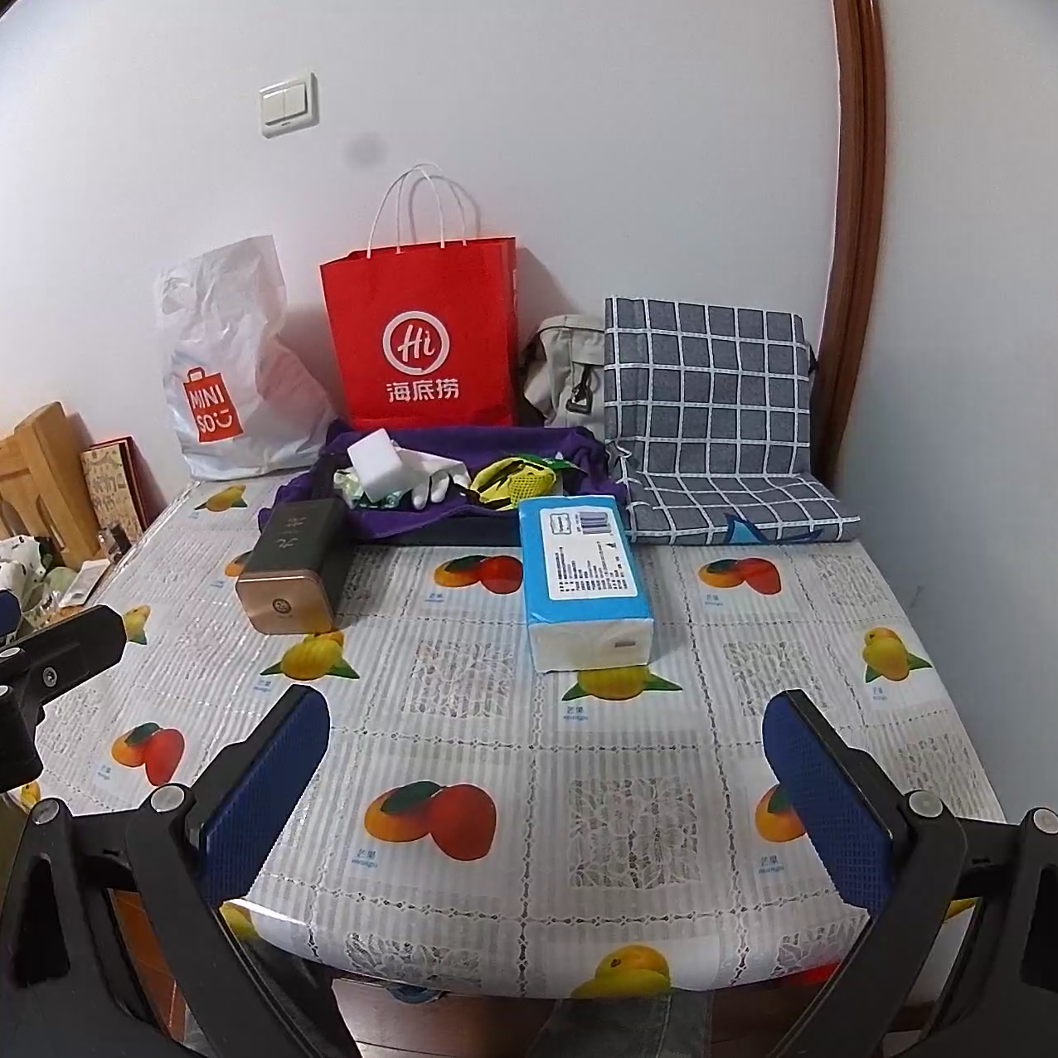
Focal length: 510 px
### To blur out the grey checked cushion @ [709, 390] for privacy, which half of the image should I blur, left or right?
right

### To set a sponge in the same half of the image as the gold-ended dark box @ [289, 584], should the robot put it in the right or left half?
left

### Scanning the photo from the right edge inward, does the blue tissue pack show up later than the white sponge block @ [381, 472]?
no

